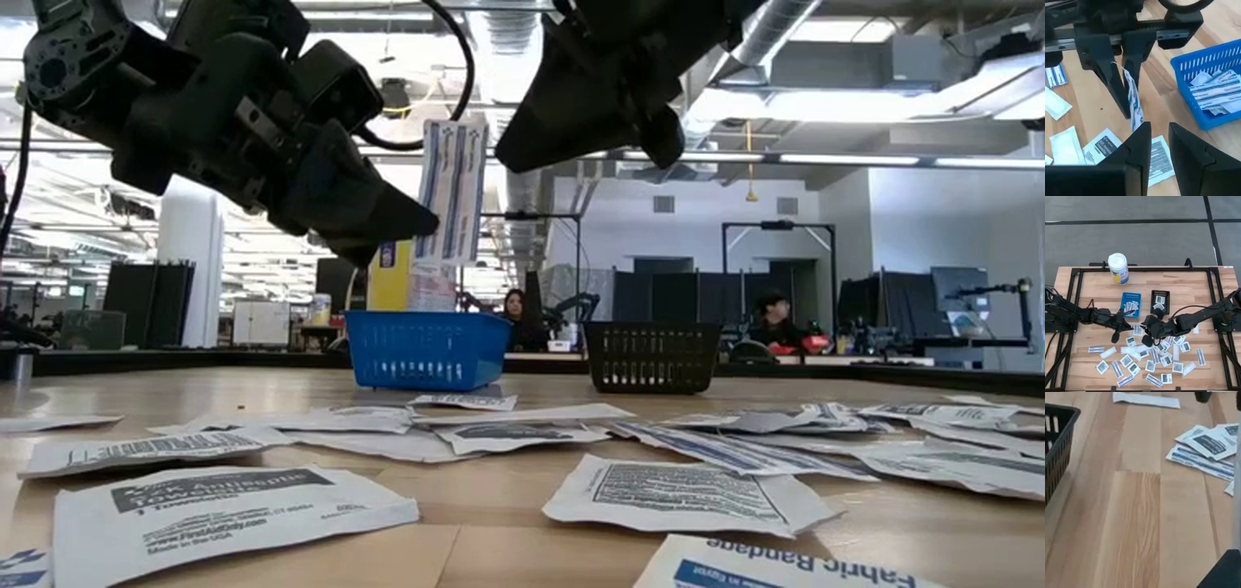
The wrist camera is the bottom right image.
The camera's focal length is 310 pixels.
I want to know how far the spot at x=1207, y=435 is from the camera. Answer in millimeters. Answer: 377 millimeters
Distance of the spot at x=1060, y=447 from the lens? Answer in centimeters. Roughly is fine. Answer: 26 centimeters
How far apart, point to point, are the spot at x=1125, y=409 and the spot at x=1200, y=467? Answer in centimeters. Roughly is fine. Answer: 15 centimeters
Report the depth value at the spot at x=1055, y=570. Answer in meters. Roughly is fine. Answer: 0.23 meters
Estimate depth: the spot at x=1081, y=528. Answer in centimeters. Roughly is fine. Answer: 26 centimeters
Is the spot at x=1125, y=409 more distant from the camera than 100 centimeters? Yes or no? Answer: no
